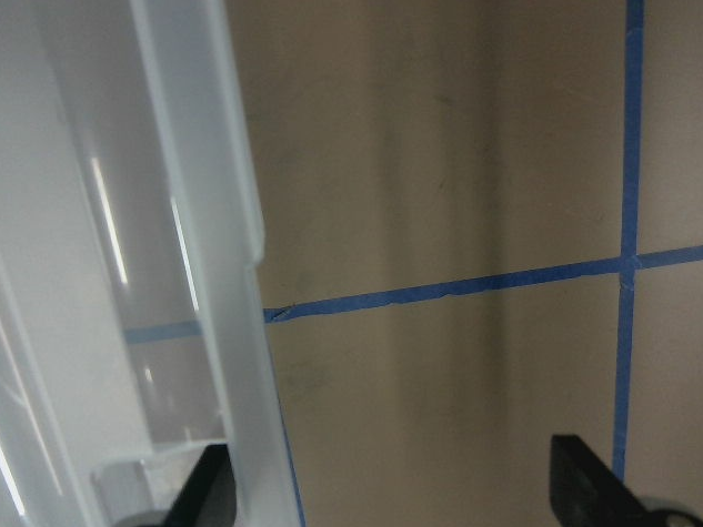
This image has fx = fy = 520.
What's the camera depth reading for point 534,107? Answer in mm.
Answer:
292
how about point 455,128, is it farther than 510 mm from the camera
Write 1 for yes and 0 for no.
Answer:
0
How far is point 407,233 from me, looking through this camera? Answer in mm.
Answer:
311
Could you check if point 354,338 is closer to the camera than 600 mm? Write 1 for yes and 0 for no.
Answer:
1
